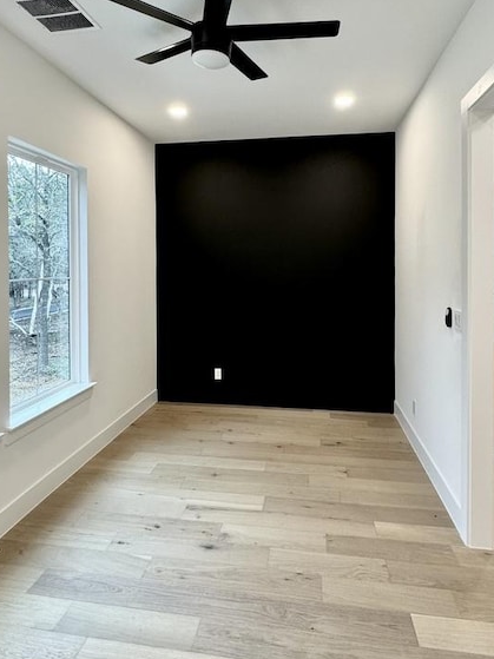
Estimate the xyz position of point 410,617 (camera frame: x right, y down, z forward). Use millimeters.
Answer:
(673, 1150, 1932)

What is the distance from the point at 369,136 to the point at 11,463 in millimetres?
4018

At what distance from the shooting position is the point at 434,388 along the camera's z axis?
2936mm

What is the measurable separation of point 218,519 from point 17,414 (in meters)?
1.35

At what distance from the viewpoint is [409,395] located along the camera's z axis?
3746 mm

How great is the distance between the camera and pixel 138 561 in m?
2.26

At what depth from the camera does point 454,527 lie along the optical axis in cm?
253

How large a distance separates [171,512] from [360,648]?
4.08 feet

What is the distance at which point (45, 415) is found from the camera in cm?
276

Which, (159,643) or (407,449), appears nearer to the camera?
(159,643)

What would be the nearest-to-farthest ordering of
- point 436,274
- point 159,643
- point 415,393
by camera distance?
point 159,643 → point 436,274 → point 415,393

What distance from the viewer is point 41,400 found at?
293 centimetres

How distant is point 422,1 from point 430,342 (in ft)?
6.77

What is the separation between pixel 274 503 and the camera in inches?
109

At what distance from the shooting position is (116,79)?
2.73 meters

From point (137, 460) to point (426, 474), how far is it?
2067 mm

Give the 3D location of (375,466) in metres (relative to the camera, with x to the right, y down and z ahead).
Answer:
(0.94, 0.95, 3.26)

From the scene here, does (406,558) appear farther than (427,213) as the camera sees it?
No

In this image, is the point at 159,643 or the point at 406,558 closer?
the point at 159,643

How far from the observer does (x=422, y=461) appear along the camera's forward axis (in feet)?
10.6

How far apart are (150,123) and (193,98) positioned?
763 mm

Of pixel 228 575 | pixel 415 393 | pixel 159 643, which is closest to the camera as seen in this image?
pixel 159 643

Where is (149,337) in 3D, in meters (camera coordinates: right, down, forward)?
(-1.01, 0.04, 4.46)
